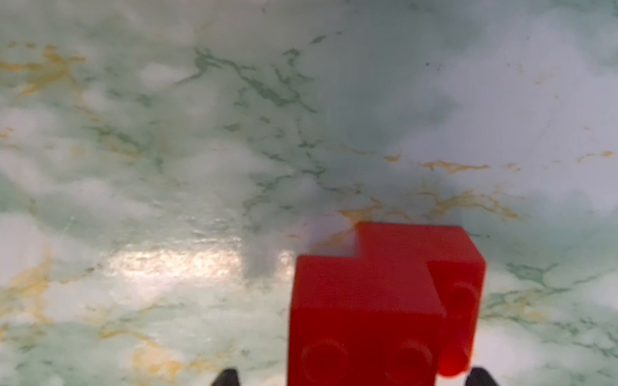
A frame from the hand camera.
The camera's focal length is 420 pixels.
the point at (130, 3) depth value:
103 millimeters
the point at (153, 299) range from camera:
130 millimeters
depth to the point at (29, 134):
114 millimeters
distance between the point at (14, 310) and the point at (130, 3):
89 millimeters
